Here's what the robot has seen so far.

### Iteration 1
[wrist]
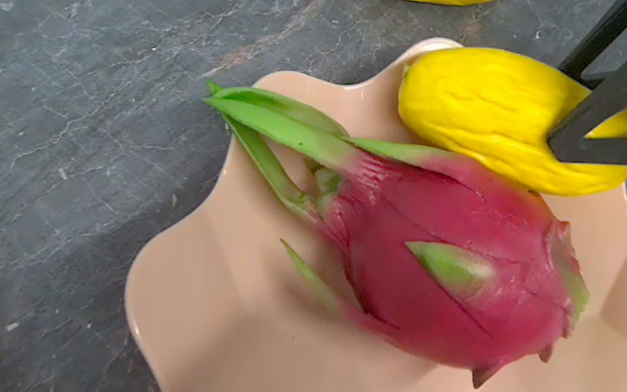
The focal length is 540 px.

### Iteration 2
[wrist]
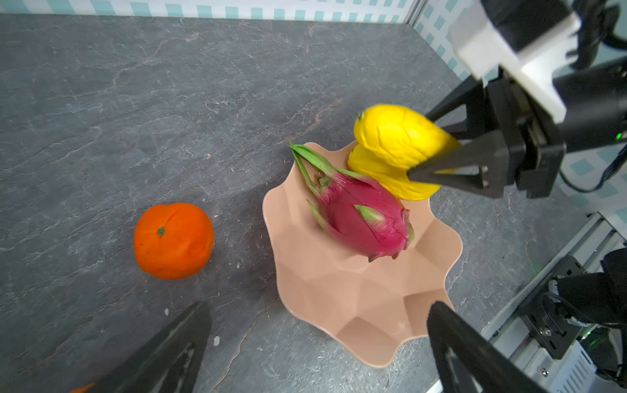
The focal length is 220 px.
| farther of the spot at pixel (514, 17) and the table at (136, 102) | the table at (136, 102) |
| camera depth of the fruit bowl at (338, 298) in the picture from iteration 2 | 26 centimeters |
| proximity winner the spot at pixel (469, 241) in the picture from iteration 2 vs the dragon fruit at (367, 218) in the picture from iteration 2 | the dragon fruit at (367, 218) in the picture from iteration 2 |
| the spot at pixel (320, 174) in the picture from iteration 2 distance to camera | 28 centimeters |
